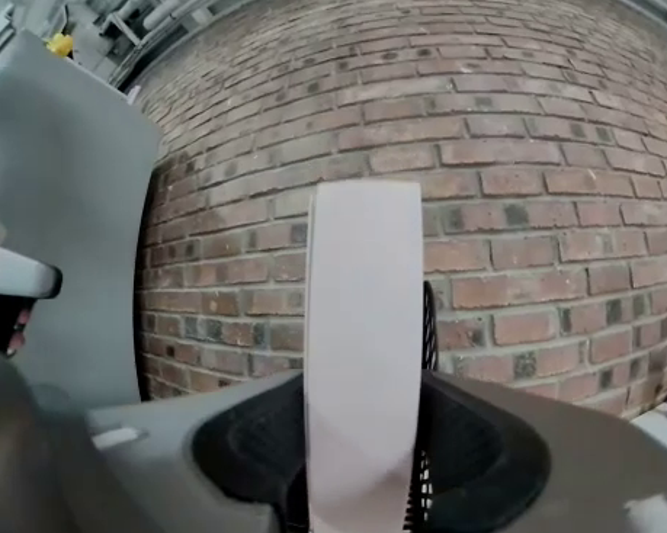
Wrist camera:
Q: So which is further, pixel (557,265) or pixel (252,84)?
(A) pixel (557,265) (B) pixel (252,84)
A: B
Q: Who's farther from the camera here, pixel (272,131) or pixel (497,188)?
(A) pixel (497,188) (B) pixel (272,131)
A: B
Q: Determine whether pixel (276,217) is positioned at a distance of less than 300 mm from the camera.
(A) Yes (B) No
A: B
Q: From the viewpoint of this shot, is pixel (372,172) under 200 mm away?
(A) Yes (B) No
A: B
